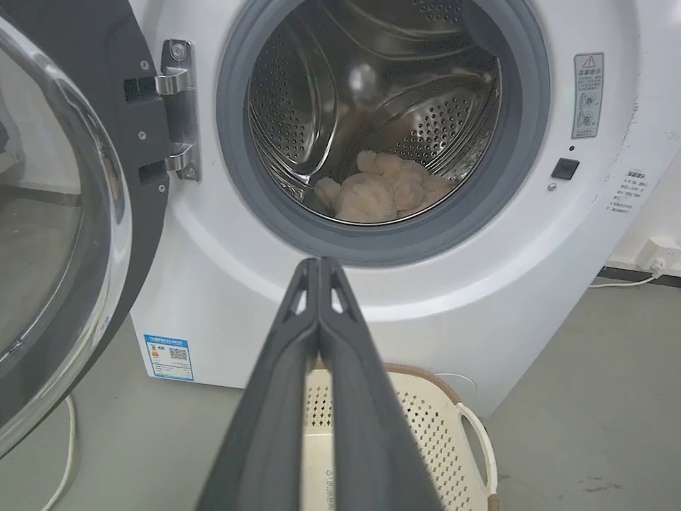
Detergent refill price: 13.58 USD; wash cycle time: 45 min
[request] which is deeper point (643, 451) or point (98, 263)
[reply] point (643, 451)
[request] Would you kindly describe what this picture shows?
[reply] A gripper points toward an open white front-loading washing machine with a soft, beige plush item in its drum and a light-coloured basket on the floor below.
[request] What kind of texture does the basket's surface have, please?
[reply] Rows of small holes
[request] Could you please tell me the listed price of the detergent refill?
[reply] The detergent refill is listed at 13.58 USD.
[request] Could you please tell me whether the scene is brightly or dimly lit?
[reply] The scene is brightly and fairly evenly lit.
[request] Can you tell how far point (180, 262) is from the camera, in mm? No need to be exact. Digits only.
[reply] 437
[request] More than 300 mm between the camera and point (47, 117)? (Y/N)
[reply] N
